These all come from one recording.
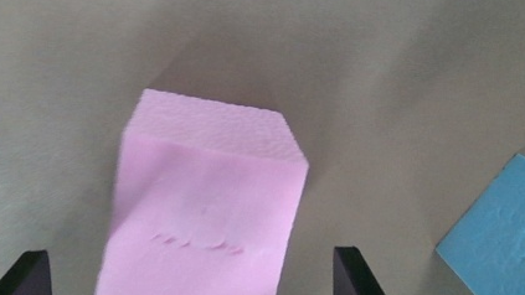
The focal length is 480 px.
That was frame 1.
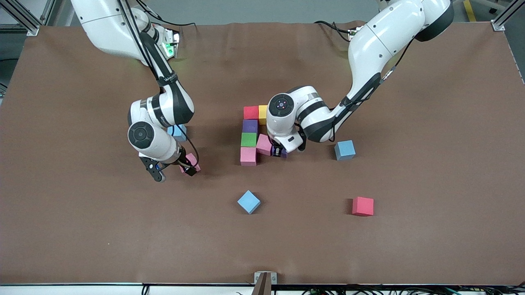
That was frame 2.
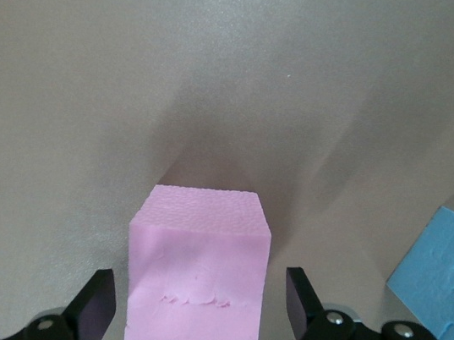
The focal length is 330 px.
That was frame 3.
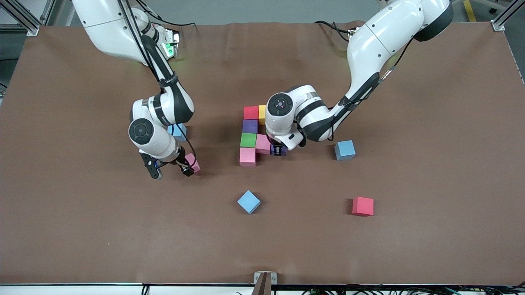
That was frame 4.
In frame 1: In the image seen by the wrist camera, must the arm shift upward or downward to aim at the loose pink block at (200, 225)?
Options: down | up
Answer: up
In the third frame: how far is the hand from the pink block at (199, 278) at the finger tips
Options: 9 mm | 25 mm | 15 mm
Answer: 25 mm
